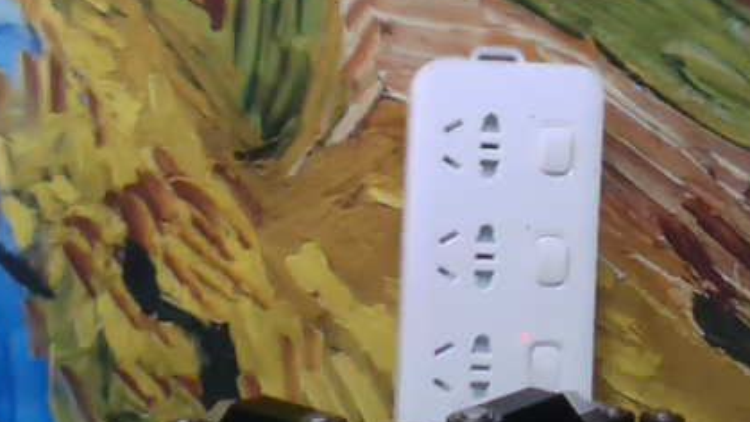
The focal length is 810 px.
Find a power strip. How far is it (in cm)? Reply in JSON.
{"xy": [503, 127], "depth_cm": 30.0}
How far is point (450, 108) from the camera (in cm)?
29.9
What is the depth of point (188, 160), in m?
0.32
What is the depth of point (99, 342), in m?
0.32
